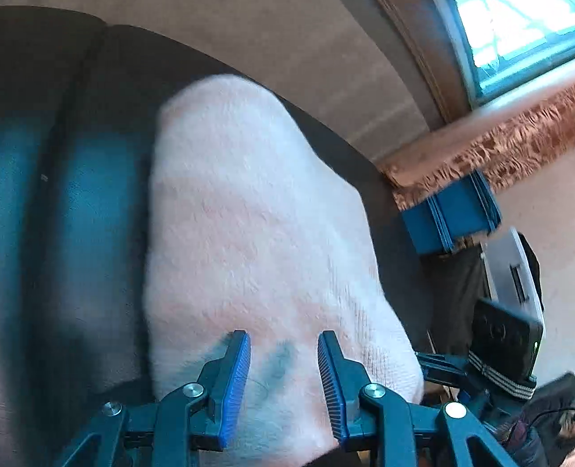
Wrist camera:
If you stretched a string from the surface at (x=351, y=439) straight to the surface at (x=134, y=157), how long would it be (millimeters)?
227 mm
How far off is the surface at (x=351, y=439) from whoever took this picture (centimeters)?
6.0 cm
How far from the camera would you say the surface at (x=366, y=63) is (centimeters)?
51.8 cm
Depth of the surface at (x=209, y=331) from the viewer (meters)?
0.122 m
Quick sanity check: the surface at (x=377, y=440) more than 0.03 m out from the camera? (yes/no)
Yes
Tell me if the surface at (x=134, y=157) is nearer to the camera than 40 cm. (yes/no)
Yes
